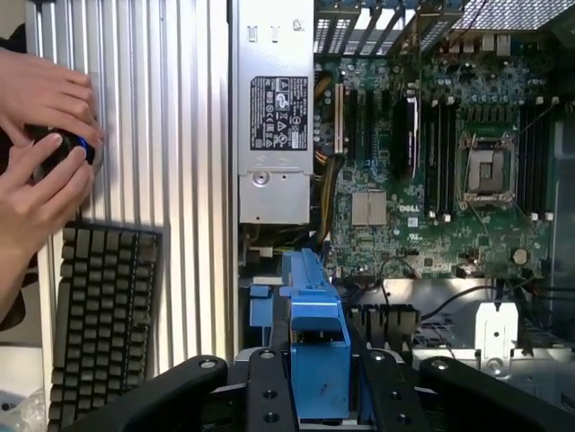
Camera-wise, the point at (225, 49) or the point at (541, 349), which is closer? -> point at (541, 349)
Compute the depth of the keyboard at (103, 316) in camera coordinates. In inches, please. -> 17.9
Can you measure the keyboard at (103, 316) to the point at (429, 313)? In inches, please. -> 16.5
